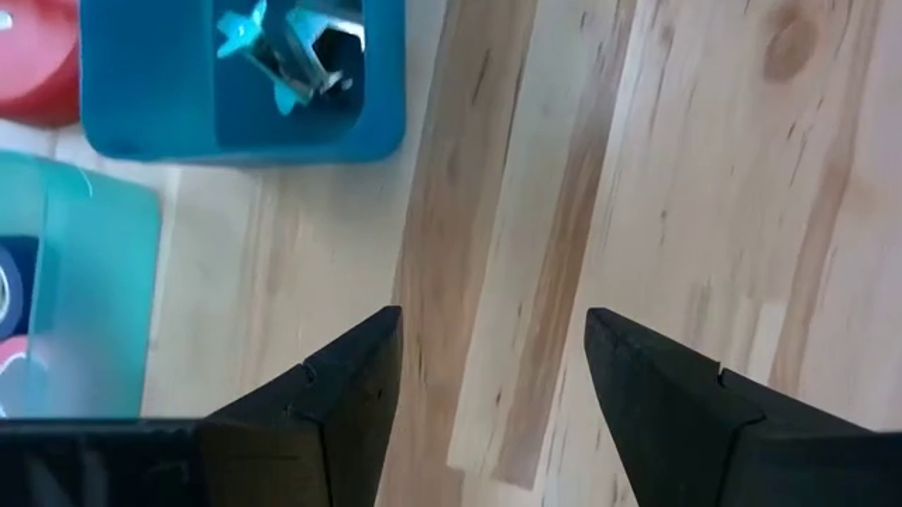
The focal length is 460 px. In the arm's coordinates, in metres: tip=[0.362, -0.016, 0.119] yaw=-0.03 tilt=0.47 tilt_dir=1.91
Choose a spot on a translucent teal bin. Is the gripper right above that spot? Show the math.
Translucent teal bin: at (71, 206)
Going straight down, the gripper lands at: (519, 317)
Gap right in the picture ≈ -0.195 m
Gap up in the picture ≈ 0.051 m
Picture right, in the arm's axes = (cos(yaw), sin(yaw)) = (cos(-0.03), sin(-0.03)) = (1.000, -0.030)
Picture up, in the arm's axes = (-sin(yaw), cos(yaw)) = (0.030, 1.000)
Move = gap right * picture right + gap up * picture up = -0.195 * (1.000, -0.030) + 0.051 * (0.030, 1.000) = (-0.193, 0.057) m
Goal = tip + move = (0.362, -0.016) + (-0.193, 0.057) = (0.169, 0.041) m
Length of the move = sqrt((-0.193)^2 + 0.057^2) = 0.201 m
Lined up (within 0.02 m)? 0.201 >= 0.02, so no
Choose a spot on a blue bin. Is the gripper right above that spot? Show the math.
Blue bin: at (176, 104)
Going straight down, the gripper lands at: (519, 317)
Gap right in the picture ≈ -0.166 m
Gap up in the picture ≈ 0.106 m
Picture right, in the arm's axes = (cos(yaw), sin(yaw)) = (cos(-0.03), sin(-0.03)) = (1.000, -0.030)
Picture up, in the arm's axes = (-sin(yaw), cos(yaw)) = (0.030, 1.000)
Move = gap right * picture right + gap up * picture up = -0.166 * (1.000, -0.030) + 0.106 * (0.030, 1.000) = (-0.163, 0.111) m
Goal = tip + move = (0.362, -0.016) + (-0.163, 0.111) = (0.199, 0.095) m
Length of the move = sqrt((-0.163)^2 + 0.111^2) = 0.197 m
Lined up (within 0.02 m)? 0.197 >= 0.02, so no
